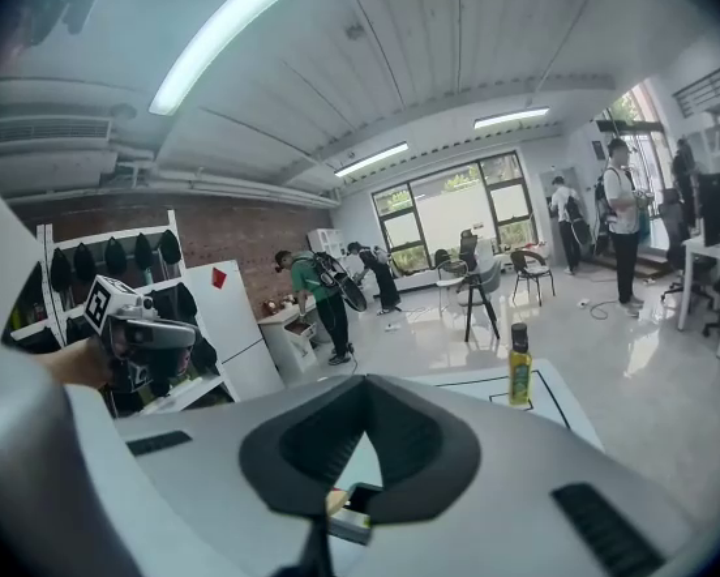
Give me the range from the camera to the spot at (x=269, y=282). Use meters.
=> 2.83 m
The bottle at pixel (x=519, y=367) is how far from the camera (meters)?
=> 0.33 m
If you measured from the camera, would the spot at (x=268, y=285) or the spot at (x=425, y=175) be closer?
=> The spot at (x=268, y=285)
